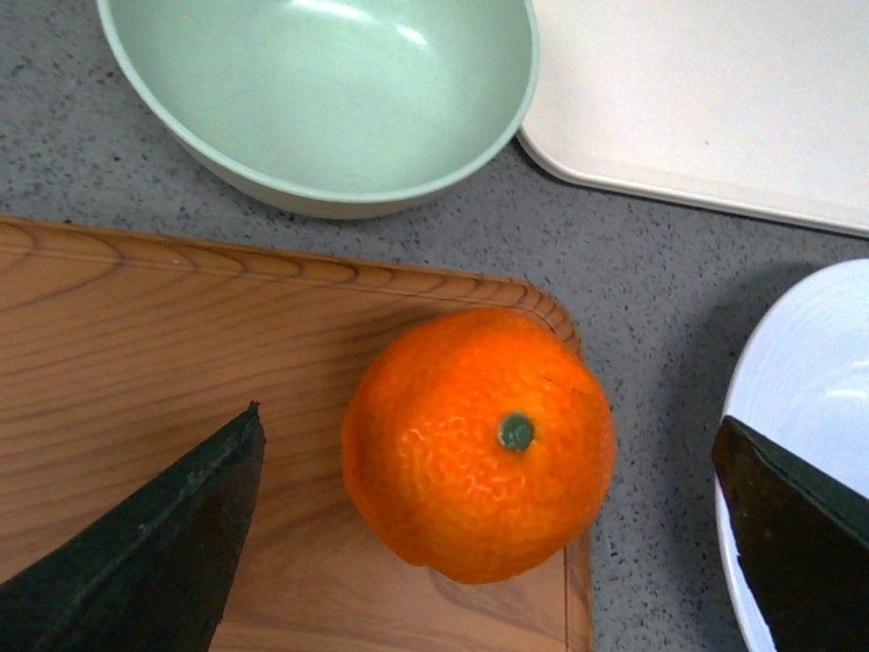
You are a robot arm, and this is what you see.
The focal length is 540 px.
Check whether the width of the orange is under 5 inches. Return a boolean.
True

Give me the depth of the orange. A rough figure will do. Tell me briefly.
The orange lies at roughly 5 inches from the camera.

